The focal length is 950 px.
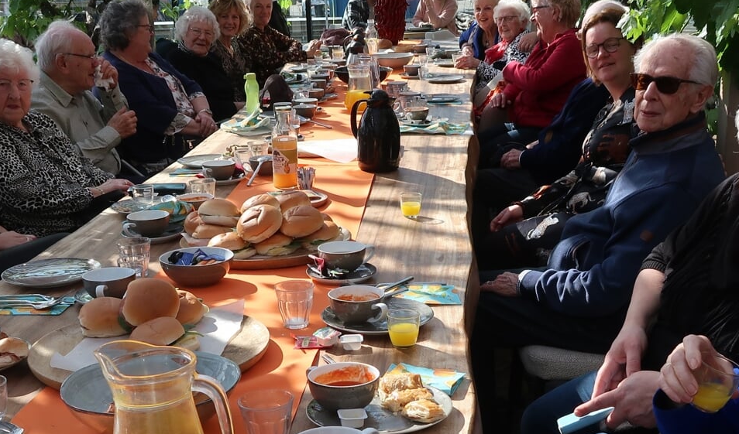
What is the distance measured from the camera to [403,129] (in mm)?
4373

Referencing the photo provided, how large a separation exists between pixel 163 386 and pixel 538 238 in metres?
2.41

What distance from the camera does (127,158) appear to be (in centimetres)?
497

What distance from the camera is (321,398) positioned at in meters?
1.57

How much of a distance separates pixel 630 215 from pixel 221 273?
44.0 inches

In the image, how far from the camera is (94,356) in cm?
179

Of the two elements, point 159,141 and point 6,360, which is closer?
point 6,360

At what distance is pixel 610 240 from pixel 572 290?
0.18 m

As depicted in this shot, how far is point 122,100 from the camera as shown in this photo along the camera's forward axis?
4721 millimetres

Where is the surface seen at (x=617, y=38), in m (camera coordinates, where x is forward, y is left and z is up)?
(3.51, -0.92, 0.66)

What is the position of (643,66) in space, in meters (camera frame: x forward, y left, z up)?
(2.76, -0.80, 0.44)

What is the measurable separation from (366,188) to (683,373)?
5.40 ft

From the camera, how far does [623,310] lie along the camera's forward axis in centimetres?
261

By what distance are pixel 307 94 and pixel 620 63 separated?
2.11 metres

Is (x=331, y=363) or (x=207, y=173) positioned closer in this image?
(x=331, y=363)

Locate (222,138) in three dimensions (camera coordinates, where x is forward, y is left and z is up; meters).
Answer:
(4.24, 0.64, 0.35)

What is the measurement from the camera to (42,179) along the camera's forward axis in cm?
363

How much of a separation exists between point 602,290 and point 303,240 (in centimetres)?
82

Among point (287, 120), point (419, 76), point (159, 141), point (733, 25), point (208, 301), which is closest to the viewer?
point (208, 301)

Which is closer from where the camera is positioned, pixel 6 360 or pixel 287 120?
pixel 6 360

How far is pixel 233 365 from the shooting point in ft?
5.63

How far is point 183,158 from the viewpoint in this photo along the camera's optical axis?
3816 mm

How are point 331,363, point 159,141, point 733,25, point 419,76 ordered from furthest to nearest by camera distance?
point 419,76 > point 159,141 > point 733,25 > point 331,363
